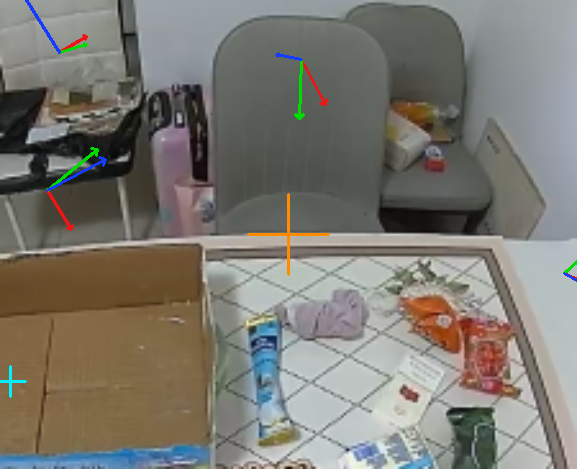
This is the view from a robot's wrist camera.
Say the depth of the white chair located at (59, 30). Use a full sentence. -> The camera depth at the white chair located at (59, 30) is 1417 mm.
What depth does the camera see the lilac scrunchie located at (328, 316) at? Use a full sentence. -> The range from the camera to the lilac scrunchie located at (328, 316) is 689 mm.
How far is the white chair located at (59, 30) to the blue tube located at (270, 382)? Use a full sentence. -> A straight line from the white chair located at (59, 30) to the blue tube located at (270, 382) would be 1339 mm long.
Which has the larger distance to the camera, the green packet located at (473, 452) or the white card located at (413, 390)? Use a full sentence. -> Of the pair the green packet located at (473, 452) and the white card located at (413, 390), the one farther out is the white card.
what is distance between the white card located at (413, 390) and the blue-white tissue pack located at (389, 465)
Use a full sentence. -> The estimated distance from the blue-white tissue pack located at (389, 465) to the white card located at (413, 390) is 127 mm.
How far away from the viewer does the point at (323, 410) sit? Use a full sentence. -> The camera is separated from the point at (323, 410) by 597 mm.
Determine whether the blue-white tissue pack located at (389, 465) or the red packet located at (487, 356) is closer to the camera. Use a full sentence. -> Measured from the camera, the closer of the blue-white tissue pack located at (389, 465) and the red packet located at (487, 356) is the blue-white tissue pack.
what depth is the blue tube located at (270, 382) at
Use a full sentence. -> The blue tube located at (270, 382) lies at roughly 586 mm from the camera.
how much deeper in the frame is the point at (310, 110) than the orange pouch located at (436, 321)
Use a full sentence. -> Behind the orange pouch located at (436, 321), at a greater camera distance, sits the point at (310, 110), by 482 mm.
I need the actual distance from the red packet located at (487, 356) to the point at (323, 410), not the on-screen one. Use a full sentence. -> A straight line from the red packet located at (487, 356) to the point at (323, 410) would be 237 mm long.
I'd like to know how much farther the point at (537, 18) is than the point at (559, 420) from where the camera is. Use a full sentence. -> The camera's distance to the point at (537, 18) is greater than its distance to the point at (559, 420) by 526 mm.
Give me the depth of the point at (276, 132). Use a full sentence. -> The range from the camera to the point at (276, 132) is 1162 mm.
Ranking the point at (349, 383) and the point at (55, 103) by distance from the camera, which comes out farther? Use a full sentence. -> Seen from the camera, of the point at (349, 383) and the point at (55, 103) the further one is the point at (55, 103).
